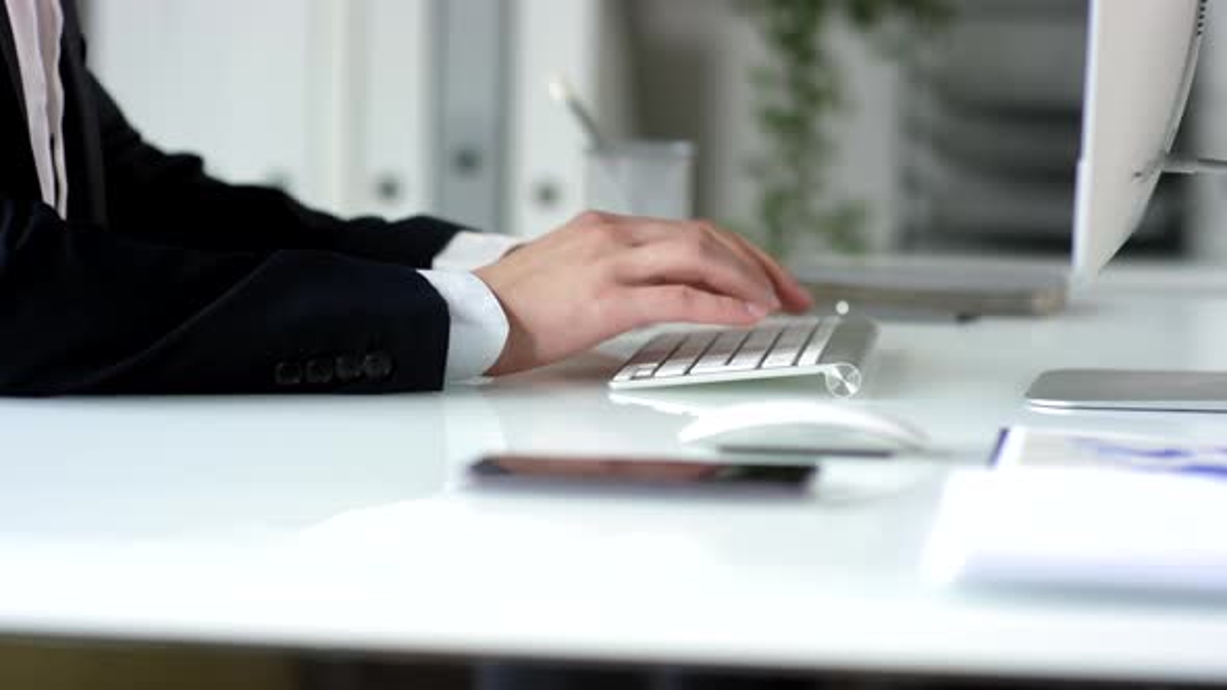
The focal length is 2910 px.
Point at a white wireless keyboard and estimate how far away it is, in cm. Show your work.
Location: (755, 354)
Edges: (610, 381), (872, 346)
Apparent size = sqrt((872 - 610)**2 + (381 - 346)**2) = 264 px
Actual size ~ 13.7 cm
Depth = focal length * actual size / apparent size = 2910 * 13.7 / 264 = 151.0 cm
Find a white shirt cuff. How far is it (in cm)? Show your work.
Location: (471, 323)
Edges: (458, 271), (481, 375)
Apparent size = sqrt((481 - 458)**2 + (375 - 271)**2) = 107 px
Actual size ~ 5.3 cm
Depth = focal length * actual size / apparent size = 2910 * 5.3 / 107 = 144.1 cm
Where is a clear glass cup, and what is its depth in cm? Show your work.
Location: (641, 179)
Edges: (587, 175), (693, 181)
Apparent size = sqrt((693 - 587)**2 + (181 - 175)**2) = 106 px
Actual size ~ 7.3 cm
Depth = focal length * actual size / apparent size = 2910 * 7.3 / 106 = 200.4 cm
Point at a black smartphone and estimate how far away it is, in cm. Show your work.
Location: (635, 472)
Edges: (473, 468), (810, 476)
Apparent size = sqrt((810 - 473)**2 + (476 - 468)**2) = 337 px
Actual size ~ 13.6 cm
Depth = focal length * actual size / apparent size = 2910 * 13.6 / 337 = 117.4 cm
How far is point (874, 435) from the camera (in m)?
1.238
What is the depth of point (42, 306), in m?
1.408
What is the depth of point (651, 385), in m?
1.472
